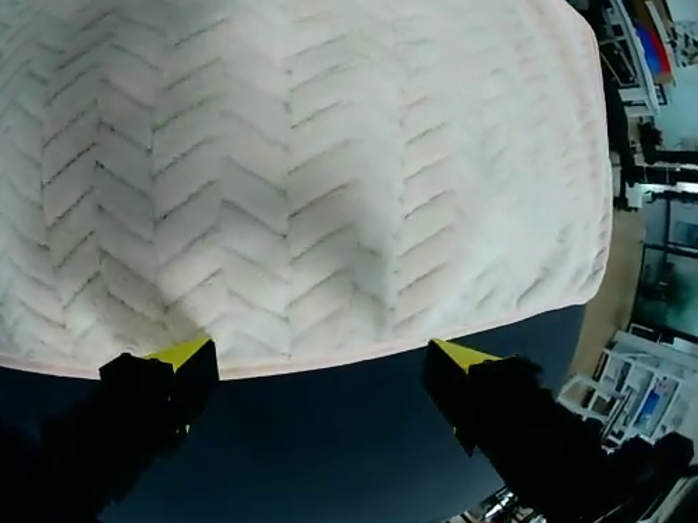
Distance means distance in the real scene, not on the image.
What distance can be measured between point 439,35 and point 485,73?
0.036 metres

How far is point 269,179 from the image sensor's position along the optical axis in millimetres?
104

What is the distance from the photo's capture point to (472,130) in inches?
5.32

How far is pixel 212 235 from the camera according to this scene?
0.100 m

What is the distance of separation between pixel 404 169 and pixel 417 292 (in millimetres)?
57

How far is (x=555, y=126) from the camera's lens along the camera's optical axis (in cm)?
16.5

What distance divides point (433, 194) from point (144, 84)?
0.136 m

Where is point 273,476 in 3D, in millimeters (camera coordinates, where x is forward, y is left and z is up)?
(135, 41, -128)

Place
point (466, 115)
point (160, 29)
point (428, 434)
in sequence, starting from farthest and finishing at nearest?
point (428, 434), point (466, 115), point (160, 29)

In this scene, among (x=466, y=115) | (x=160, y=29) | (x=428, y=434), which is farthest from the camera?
(x=428, y=434)

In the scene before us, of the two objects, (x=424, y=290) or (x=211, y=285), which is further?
(x=424, y=290)

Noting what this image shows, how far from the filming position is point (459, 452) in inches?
7.72

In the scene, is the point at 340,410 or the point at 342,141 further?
the point at 340,410

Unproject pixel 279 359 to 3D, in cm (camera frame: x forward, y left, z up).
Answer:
(11.9, 2.9, -4.2)

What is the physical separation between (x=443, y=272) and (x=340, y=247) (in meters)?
0.056

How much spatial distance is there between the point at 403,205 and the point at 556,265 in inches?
5.98

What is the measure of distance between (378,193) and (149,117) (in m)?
0.099

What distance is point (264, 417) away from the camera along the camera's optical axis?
12.5 cm

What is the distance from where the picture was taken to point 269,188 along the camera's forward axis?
0.105m

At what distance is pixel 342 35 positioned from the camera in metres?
0.102

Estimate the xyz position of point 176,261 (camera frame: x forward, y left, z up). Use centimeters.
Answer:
(9.6, 6.4, -0.1)

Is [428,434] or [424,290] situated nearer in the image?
[424,290]

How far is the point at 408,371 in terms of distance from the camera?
0.152 m
